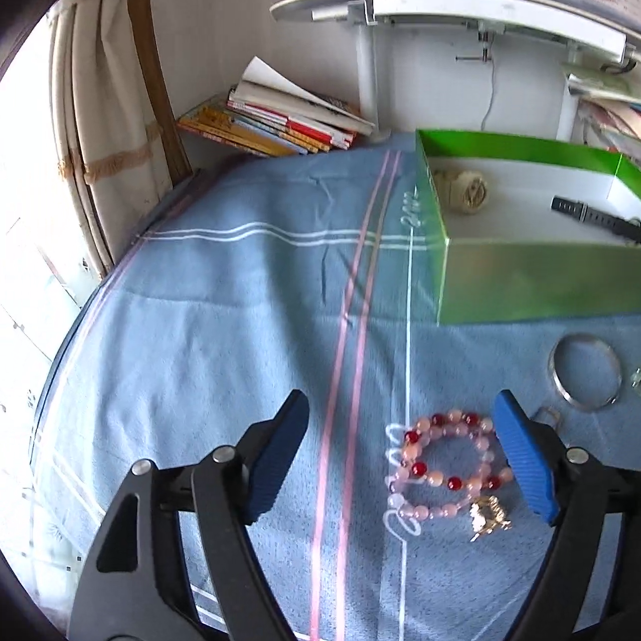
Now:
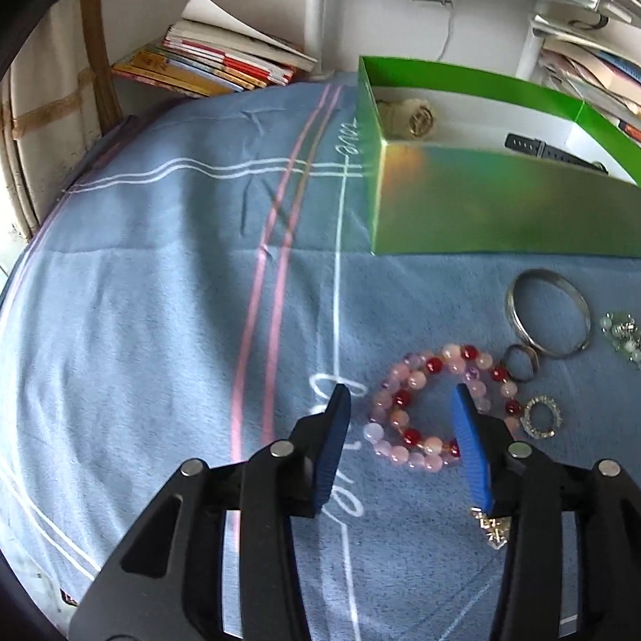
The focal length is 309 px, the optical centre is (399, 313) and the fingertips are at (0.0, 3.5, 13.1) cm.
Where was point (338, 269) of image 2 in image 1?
[409, 337]
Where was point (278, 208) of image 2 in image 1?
[355, 279]
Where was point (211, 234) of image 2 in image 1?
[296, 299]
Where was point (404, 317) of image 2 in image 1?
[462, 379]
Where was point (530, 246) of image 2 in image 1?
[571, 310]
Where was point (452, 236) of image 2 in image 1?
[504, 308]
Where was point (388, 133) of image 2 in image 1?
[447, 209]
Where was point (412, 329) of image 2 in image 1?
[468, 388]
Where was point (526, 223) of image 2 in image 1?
[566, 295]
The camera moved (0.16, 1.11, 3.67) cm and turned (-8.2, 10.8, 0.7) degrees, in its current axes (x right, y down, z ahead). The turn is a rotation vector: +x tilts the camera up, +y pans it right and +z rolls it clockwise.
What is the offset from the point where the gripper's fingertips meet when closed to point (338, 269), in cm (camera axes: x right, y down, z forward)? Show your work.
Same point in image 1: (409, 337)
Lens distortion: small
With the camera's turn undone = (409, 337) rotated by (8.2, -10.8, -0.7) degrees = (350, 293)
Parallax in y = 293 - 269 = 24 px
Pixels from centre = 293 - 313 = -20 px
Depth = (focal length * move down - pixels from centre * move ahead) / parallax = (309 * 1.11 - (-20) * 3.67) / 24 = (342.99 - (-73.4)) / 24 = 416.39 / 24 = 17.3 cm
Right of the camera = (x - centre x) * depth / focal length = (338 - 399) * 17.3 / 309 = -3.4 cm
Down from the camera = (y - centre y) * depth / focal length = (269 - 313) * 17.3 / 309 = -2.5 cm
Offset = (right, down, depth) - fingertips = (-3.4, -2.5, 17.3) - (0.0, 3.5, 13.1) = (-3.4, -6.0, 4.2) cm
Is that point where the fingertips would close? no
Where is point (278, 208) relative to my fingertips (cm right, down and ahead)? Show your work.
Same point in image 1: (355, 279)
Lens distortion: too large to triangulate
Depth by eye: about 19.1 cm
Right of the camera: about -8.2 cm
Down from the camera: about -7.1 cm
Offset = (right, down, depth) - fingertips = (-8.2, -7.1, 19.1) - (0.0, 3.5, 13.1) = (-8.2, -10.6, 6.0) cm
Is that point where the fingertips would close? no
